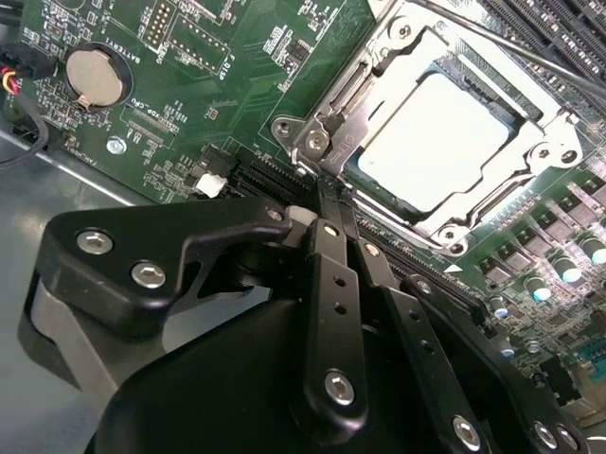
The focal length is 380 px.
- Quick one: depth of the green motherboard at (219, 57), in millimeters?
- Looks like 131 millimeters.
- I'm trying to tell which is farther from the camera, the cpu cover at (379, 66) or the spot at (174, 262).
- The farther one is the cpu cover at (379, 66).
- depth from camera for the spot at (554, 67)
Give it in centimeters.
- It's 12.4 centimeters away.
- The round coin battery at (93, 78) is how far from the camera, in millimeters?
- About 133 millimeters.
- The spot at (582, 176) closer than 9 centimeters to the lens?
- nope
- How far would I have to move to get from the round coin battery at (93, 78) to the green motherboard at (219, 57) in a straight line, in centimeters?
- They're about 4.6 centimeters apart.
